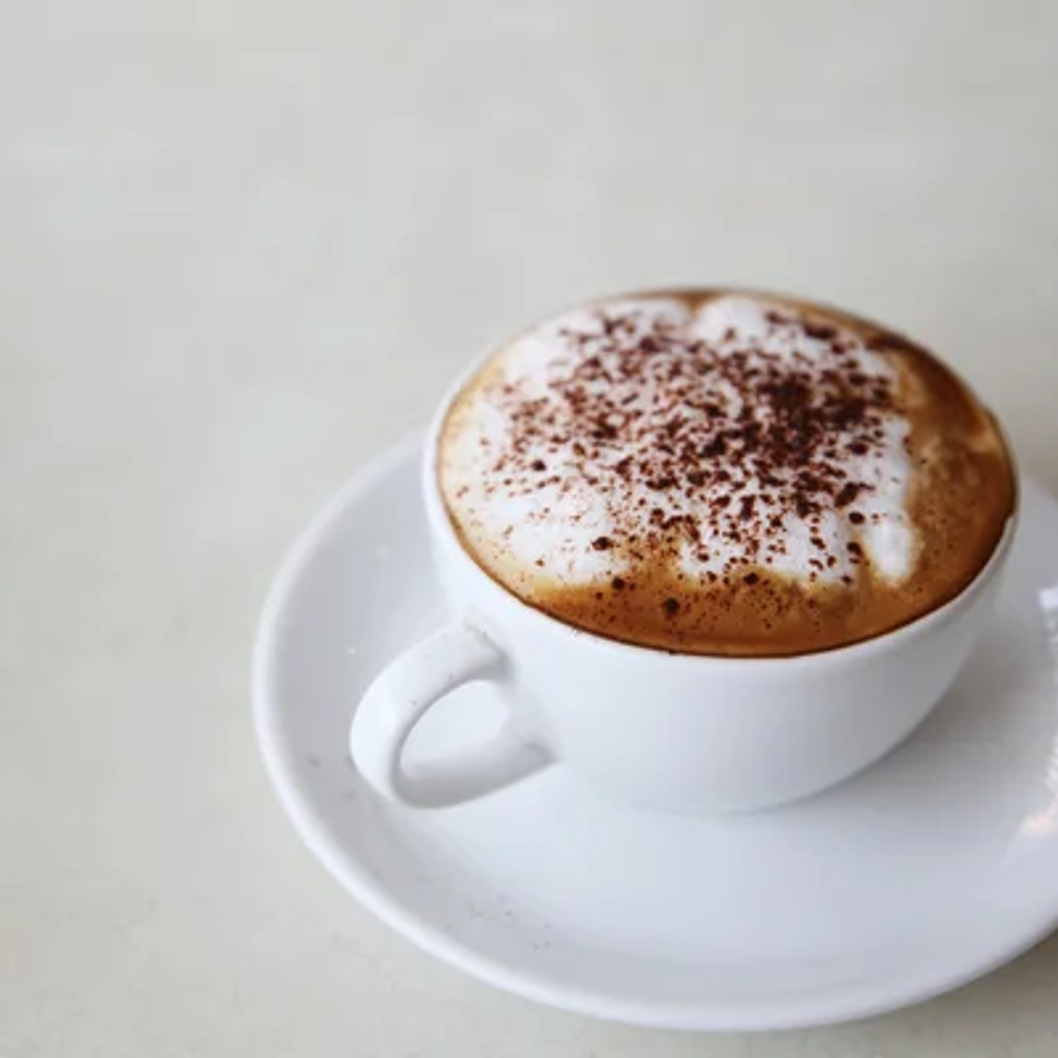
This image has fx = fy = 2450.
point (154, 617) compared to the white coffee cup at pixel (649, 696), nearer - The white coffee cup at pixel (649, 696).
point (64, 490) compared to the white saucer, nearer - The white saucer.
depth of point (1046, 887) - 41.1 cm.
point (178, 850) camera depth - 45.2 cm.
